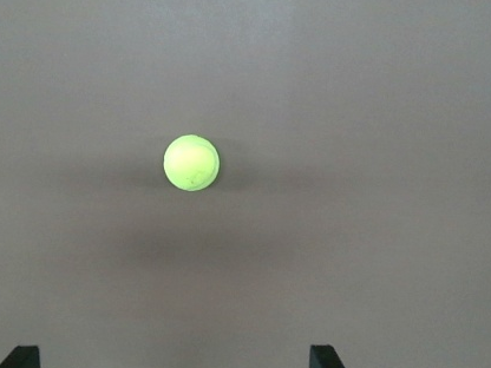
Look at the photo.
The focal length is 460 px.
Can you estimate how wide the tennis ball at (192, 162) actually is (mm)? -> 63 millimetres
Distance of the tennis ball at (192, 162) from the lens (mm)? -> 523 millimetres
